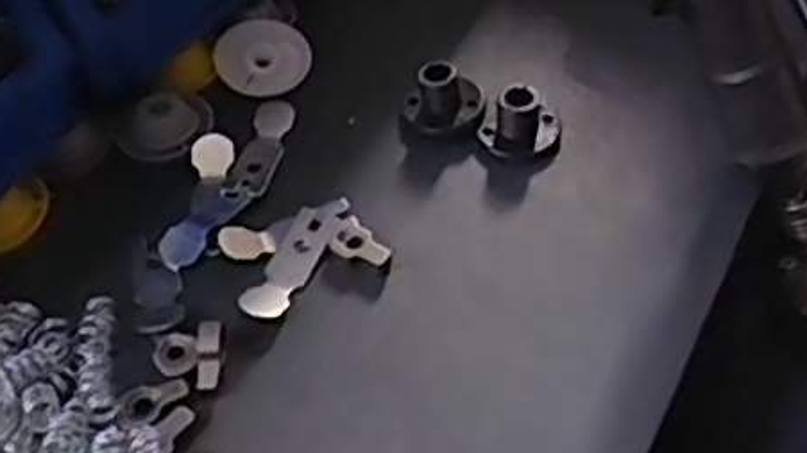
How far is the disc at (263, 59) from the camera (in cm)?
55.0
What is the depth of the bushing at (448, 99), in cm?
51.8
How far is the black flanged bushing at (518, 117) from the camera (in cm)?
50.9
